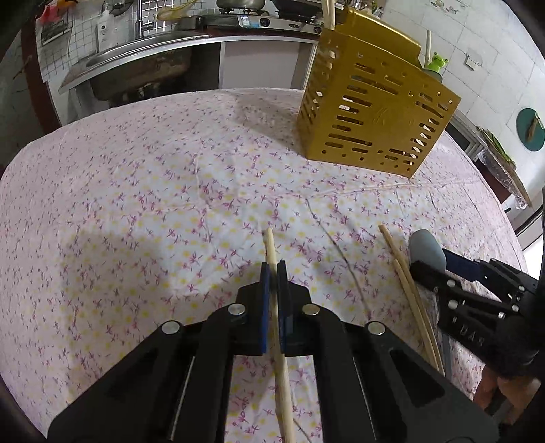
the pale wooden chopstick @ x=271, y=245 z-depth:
141 millimeters
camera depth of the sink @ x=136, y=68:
490 millimeters
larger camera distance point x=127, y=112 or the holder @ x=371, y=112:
point x=127, y=112
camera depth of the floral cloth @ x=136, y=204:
141 millimeters
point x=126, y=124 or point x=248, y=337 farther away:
point x=126, y=124
